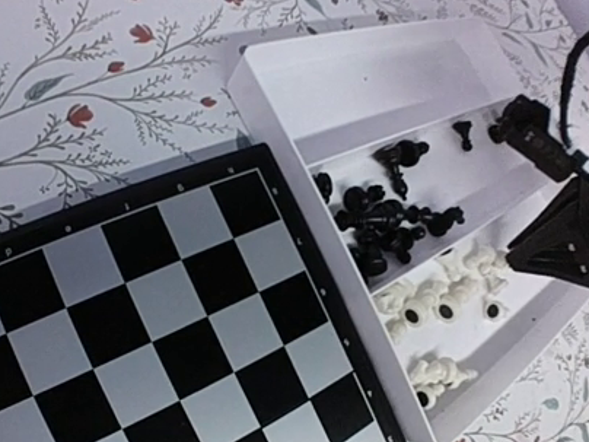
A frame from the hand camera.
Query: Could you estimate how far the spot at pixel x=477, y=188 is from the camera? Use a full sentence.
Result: The spot at pixel x=477, y=188 sits 0.387 m from the camera.
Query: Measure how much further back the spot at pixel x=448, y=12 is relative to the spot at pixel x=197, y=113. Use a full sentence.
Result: In this image, the spot at pixel x=448, y=12 is behind the spot at pixel x=197, y=113 by roughly 0.165 m.
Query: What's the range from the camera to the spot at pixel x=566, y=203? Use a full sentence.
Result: The range from the camera to the spot at pixel x=566, y=203 is 0.311 m.
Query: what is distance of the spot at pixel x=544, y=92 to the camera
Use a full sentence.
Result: Judging by eye, the spot at pixel x=544, y=92 is 0.500 m from the camera.
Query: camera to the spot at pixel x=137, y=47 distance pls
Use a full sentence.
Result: Measured from the camera, the spot at pixel x=137, y=47 is 0.293 m away.
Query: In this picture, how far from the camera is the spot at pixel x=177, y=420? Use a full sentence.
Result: The spot at pixel x=177, y=420 lies at roughly 0.220 m from the camera.
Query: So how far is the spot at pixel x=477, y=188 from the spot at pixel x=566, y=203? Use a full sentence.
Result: The 3D distance between the spot at pixel x=477, y=188 and the spot at pixel x=566, y=203 comes to 0.087 m.
